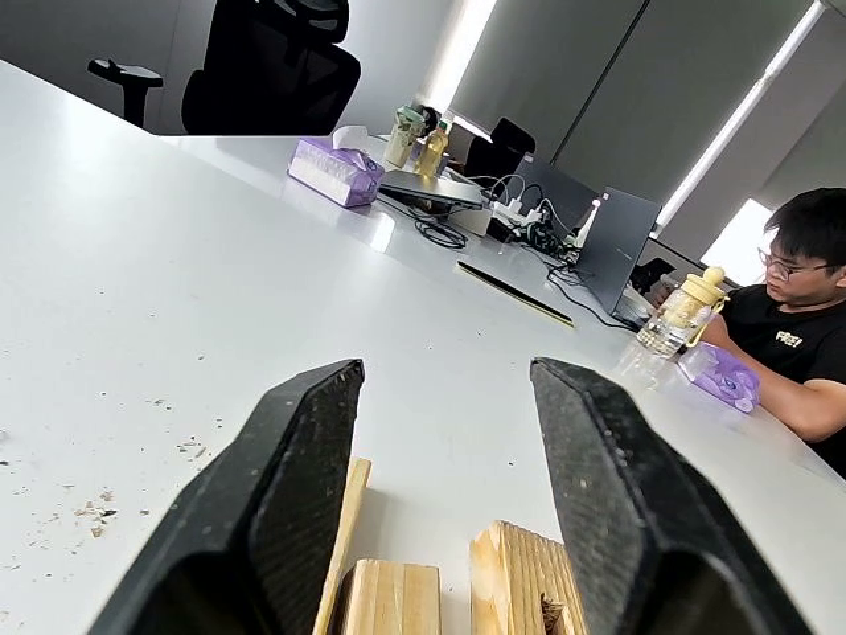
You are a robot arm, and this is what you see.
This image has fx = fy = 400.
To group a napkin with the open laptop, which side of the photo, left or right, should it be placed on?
right
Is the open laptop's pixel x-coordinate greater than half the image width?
yes
